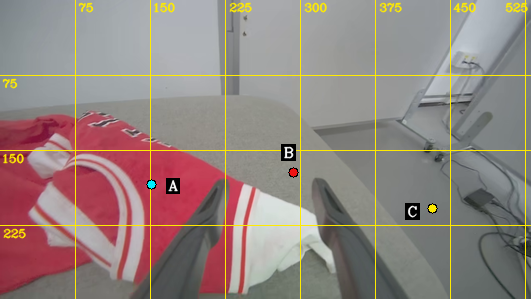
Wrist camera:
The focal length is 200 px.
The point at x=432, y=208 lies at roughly 71.8 centimeters from the camera.
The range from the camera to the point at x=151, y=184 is 16.4 centimeters.
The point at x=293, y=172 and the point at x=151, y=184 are 16.8 centimeters apart.
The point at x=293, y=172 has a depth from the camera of 27.2 centimeters.
